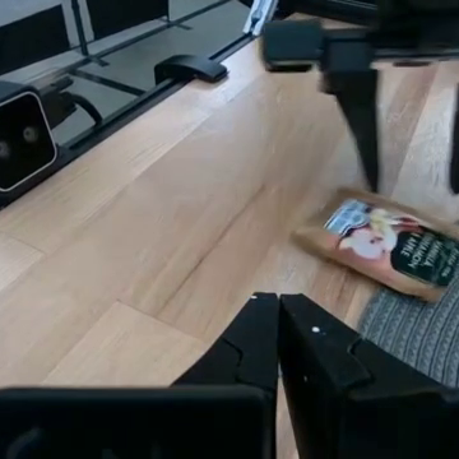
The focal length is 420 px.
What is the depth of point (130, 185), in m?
0.239
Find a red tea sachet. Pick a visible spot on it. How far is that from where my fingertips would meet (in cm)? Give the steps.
Where the fingertips would meet: at (281, 302), depth ≈ 10.9 cm
Red tea sachet: at (371, 233), depth ≈ 21.7 cm
Ahead = object depth - fingertip depth = 21.7 - 10.9 = 10.8 cm
Right of the fingertips ≈ 5.8 cm
Down from the fingertips ≈ -1.7 cm
Total distance = √(ahead² + right² + down²) = √(10.8² + 5.8² + (-1.7)²) = 12.4 cm
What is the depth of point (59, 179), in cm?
24.0
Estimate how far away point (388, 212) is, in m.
0.231
